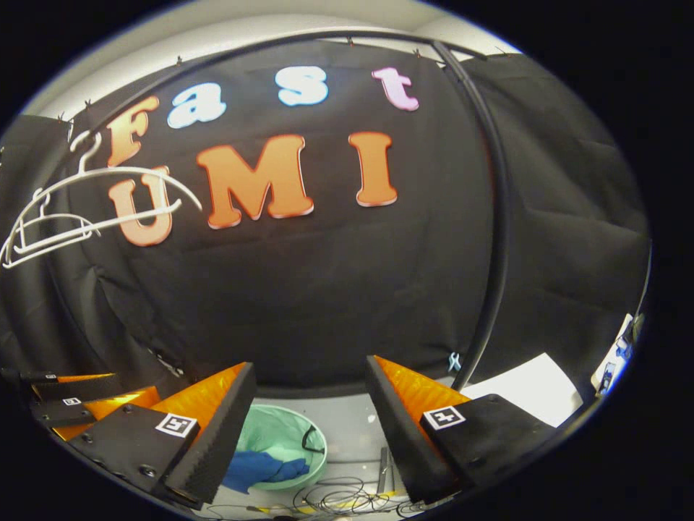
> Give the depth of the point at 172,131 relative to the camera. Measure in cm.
53.2 centimeters
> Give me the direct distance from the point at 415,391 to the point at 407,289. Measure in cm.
91.8 centimeters
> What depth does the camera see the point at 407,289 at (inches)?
39.1 inches
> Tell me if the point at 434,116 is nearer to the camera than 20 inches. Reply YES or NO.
NO
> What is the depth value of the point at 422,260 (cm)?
96.3 centimeters
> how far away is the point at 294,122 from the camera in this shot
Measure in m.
0.663 meters
